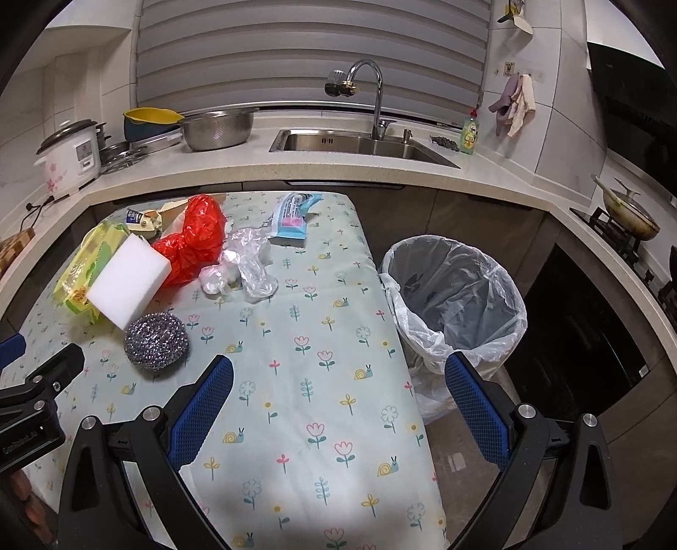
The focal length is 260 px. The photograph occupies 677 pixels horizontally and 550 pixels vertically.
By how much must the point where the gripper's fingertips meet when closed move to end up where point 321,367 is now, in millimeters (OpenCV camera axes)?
(-19, 45, 120)

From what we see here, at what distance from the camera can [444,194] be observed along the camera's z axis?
648 mm

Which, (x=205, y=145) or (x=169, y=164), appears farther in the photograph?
(x=205, y=145)

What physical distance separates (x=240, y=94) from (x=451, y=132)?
39.13 inches

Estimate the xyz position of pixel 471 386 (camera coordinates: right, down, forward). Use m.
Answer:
(0.049, 0.038, 0.084)

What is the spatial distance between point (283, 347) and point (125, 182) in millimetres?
645

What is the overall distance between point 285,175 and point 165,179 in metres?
0.304

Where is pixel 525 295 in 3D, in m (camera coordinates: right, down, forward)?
(0.756, 0.043, 0.879)

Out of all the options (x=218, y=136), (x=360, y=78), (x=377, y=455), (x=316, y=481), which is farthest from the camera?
(x=360, y=78)

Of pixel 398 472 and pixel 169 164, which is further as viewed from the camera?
pixel 169 164

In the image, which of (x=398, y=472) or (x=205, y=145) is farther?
(x=205, y=145)

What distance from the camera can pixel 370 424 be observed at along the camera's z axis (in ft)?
0.678

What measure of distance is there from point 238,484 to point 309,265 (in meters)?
0.289

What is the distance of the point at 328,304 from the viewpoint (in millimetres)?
314

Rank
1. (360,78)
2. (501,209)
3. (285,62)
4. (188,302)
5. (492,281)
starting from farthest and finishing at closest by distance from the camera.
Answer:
(360,78)
(285,62)
(501,209)
(492,281)
(188,302)

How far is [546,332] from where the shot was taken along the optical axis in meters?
0.760

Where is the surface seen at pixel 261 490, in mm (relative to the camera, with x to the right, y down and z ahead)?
(-62, 163, 154)

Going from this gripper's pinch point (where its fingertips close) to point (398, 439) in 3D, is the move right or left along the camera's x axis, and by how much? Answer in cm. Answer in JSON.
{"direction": "right", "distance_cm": 5.0}

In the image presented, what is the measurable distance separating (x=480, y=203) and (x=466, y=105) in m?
0.742

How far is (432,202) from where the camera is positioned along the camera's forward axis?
66.3 cm

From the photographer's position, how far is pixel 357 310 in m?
0.309

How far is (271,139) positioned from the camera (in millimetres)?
749

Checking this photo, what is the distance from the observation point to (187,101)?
0.799m

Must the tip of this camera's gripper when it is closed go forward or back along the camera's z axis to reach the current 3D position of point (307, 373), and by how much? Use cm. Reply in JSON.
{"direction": "forward", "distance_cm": 11.3}

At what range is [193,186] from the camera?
53.3cm

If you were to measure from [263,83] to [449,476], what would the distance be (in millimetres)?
1709

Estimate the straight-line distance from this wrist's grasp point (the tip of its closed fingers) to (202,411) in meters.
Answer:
0.073
